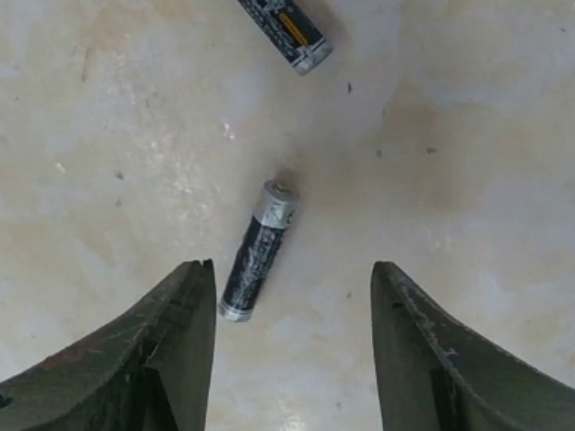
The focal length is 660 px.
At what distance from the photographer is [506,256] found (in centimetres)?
16.5

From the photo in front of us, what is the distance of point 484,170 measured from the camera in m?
0.157

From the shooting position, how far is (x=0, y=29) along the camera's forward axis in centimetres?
17.4

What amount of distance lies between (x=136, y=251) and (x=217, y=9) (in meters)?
0.076

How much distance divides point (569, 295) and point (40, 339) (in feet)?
0.540

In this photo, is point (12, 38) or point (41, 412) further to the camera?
point (12, 38)

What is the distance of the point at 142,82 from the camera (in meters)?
0.170

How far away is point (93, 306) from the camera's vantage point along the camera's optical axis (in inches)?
8.21

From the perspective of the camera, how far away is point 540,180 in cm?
15.5

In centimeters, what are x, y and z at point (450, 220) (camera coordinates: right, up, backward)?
(4.1, -0.1, -16.5)

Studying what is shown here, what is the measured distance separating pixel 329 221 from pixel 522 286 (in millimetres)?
53

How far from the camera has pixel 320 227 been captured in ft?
0.576

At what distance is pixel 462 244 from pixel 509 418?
0.104 meters

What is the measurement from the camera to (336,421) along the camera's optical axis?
20.4cm

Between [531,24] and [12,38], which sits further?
[12,38]

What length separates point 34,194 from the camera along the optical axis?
7.67 inches

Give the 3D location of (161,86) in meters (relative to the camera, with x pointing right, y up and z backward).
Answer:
(-0.033, 0.033, -0.169)

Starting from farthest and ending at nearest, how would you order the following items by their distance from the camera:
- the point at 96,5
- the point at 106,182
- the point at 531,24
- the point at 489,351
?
the point at 106,182 > the point at 96,5 > the point at 531,24 > the point at 489,351

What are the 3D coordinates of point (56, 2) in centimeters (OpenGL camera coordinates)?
(-5.9, 5.5, -16.6)

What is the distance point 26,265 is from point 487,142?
0.473 ft

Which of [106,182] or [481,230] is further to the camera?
[106,182]

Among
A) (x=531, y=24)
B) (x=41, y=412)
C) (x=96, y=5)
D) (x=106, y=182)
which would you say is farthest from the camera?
(x=106, y=182)
